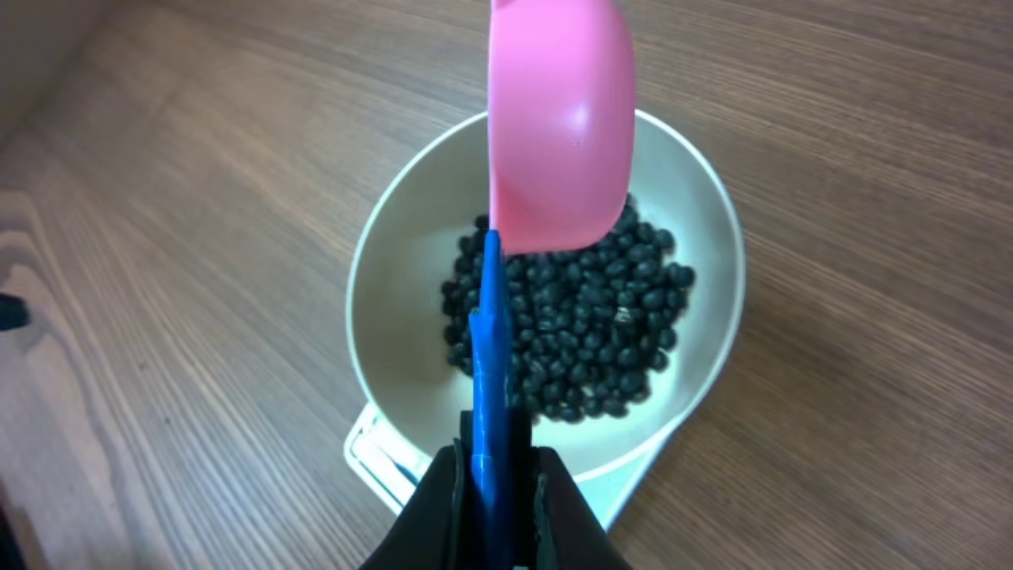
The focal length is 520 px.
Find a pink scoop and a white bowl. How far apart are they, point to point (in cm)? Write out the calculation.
Pink scoop: pixel (561, 46), depth ≈ 11.5 cm
White bowl: pixel (434, 198), depth ≈ 26.5 cm
Gap across the image ≈ 4.9 cm
Depth gap = 26.5 − 11.5 = 15.0 cm
Distance = √(gap across the image² + depth gap²) = √(4.9² + 15.0²) = 15.8 cm
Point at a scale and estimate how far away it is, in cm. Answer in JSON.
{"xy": [388, 464], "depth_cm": 30.0}
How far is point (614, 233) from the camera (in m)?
0.247
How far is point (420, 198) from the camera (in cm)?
26.0
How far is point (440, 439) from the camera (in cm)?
21.8
